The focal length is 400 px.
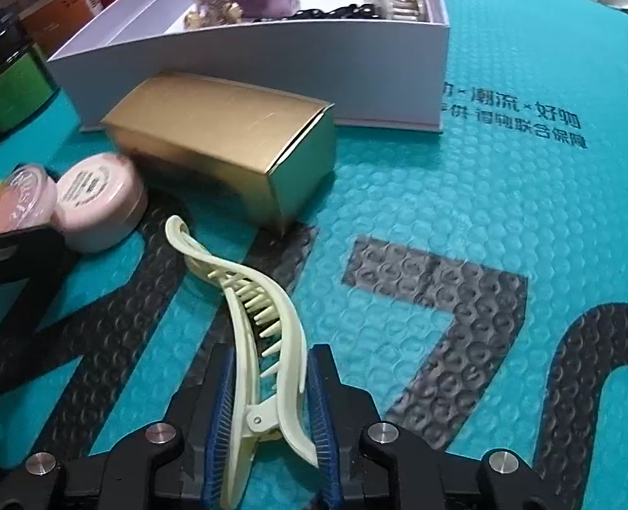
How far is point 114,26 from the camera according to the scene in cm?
23.0

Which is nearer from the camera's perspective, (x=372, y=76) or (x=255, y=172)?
(x=255, y=172)

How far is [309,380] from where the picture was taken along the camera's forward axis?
10.6 centimetres

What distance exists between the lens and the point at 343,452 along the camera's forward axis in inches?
2.78

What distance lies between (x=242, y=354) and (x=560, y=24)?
13.99 inches

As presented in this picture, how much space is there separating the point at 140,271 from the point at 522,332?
153mm

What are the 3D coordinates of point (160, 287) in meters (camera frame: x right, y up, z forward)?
(-0.062, -0.013, 0.153)

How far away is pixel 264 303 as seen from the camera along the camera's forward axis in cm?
13.4

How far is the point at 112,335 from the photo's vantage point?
0.467 ft

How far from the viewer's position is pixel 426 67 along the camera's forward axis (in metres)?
0.16

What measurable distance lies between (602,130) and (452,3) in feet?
0.58

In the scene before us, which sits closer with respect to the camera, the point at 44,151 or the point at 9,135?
the point at 44,151

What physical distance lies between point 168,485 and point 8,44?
0.32 m

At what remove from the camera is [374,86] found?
0.17 meters

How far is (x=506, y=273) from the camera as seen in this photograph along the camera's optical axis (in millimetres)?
142

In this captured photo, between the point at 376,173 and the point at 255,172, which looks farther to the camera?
the point at 376,173

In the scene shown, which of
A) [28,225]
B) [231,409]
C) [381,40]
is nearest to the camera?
[231,409]

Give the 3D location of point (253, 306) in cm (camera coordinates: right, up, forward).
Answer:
(-2.0, -1.7, 13.4)

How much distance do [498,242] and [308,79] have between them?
112 mm

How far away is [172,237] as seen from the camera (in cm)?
14.7

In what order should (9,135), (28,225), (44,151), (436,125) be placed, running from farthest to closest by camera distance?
(9,135)
(44,151)
(436,125)
(28,225)

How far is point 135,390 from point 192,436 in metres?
0.07

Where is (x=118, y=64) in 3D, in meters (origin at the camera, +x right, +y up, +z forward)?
(-0.103, 0.104, 0.180)
